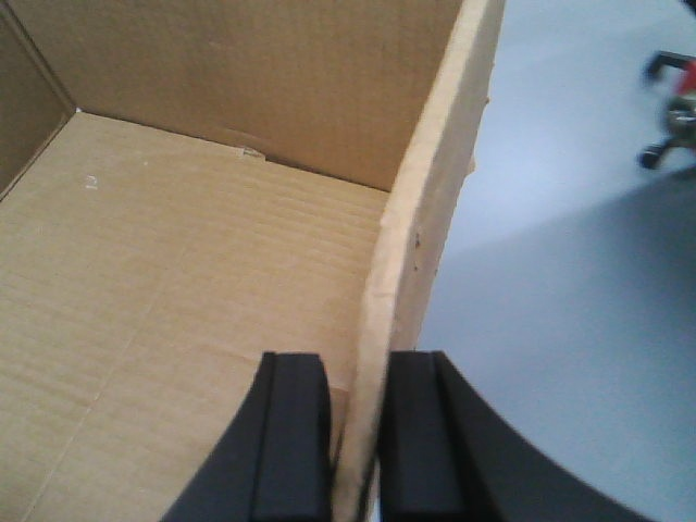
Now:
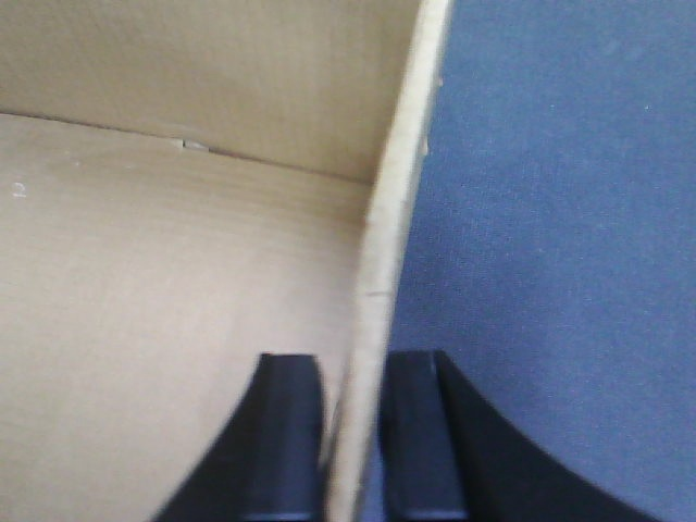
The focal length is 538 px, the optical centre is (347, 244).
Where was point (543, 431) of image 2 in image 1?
[617, 447]
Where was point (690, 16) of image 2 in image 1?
out of view
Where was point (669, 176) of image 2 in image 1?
out of view
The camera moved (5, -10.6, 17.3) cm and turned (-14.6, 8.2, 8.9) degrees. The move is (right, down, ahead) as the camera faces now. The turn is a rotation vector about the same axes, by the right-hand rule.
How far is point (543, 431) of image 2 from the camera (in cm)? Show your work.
Match in image 1: (617, 447)
Lens distortion: small
Without the rotation = (617, 447) rotated by (14.6, -8.2, -8.9) degrees = (531, 261)
Shift in y = 261 - 431 = -170 px
Pixels from centre = 261 - 244 = 17 px
Depth = (focal length * move down - pixels from centre * move ahead) / shift = (538 * (-10.6) - 17 * 17.3) / (-170) = (-5702.8 - 294.1) / (-170) = -5996.9 / (-170) = 35.3 cm
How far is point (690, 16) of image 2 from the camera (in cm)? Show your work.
Match in image 1: out of view, so can't triangulate
Estimated depth ≈ 48.1 cm
